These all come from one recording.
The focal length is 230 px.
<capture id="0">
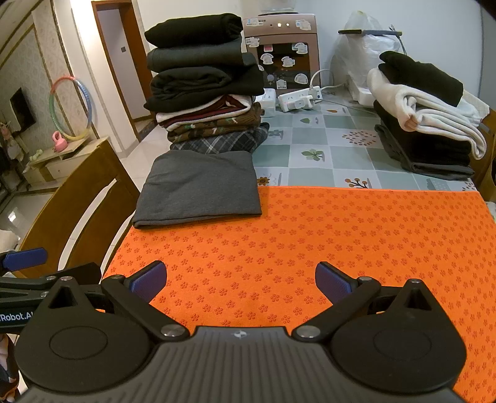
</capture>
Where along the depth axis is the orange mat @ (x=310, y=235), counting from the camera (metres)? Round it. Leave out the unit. 0.36
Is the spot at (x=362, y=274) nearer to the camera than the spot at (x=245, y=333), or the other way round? spot at (x=245, y=333)
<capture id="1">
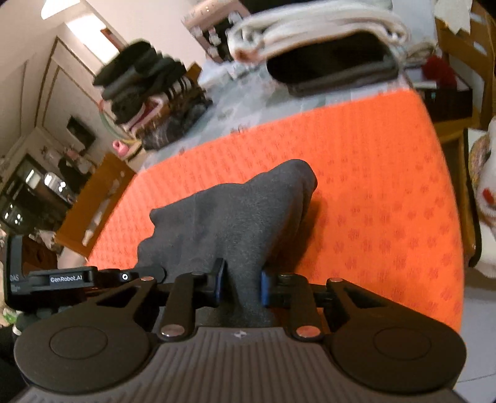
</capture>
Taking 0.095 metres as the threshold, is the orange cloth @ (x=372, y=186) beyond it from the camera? yes
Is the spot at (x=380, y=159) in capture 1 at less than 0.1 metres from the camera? no
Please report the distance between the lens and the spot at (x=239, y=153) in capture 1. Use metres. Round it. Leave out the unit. 0.41
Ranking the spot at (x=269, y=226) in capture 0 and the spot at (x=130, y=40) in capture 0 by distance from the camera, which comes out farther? spot at (x=130, y=40) in capture 0
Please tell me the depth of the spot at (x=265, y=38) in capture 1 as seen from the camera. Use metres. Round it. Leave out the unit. 0.32
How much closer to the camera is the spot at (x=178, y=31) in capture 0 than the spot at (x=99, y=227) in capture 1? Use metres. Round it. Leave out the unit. 0.39
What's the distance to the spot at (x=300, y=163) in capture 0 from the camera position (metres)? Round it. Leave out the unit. 0.50
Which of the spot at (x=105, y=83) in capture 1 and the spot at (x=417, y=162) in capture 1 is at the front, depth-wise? spot at (x=417, y=162) in capture 1
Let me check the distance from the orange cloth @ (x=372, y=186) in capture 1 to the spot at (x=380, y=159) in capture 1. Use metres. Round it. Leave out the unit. 0.04
